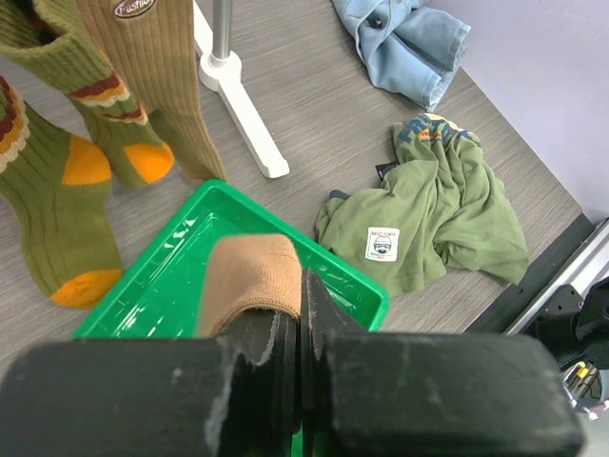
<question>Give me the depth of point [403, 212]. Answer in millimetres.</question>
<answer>466</answer>
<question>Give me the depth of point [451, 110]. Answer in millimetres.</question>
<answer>648</answer>
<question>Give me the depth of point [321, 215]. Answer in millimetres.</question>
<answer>493</answer>
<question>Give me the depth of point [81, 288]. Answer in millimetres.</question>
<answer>371</answer>
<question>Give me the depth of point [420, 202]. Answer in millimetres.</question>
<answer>471</answer>
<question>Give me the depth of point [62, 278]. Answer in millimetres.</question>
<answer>362</answer>
